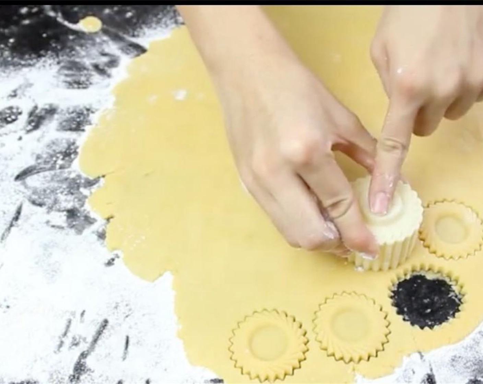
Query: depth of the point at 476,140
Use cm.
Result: Depth: 81.4 centimetres.
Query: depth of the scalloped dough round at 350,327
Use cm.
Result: Depth: 73.9 centimetres.
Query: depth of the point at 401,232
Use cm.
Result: Depth: 73.2 centimetres.
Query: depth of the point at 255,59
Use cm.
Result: Depth: 73.8 centimetres.
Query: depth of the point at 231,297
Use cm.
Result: Depth: 75.8 centimetres.
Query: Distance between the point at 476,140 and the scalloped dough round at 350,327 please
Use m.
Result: The distance is about 0.176 metres.
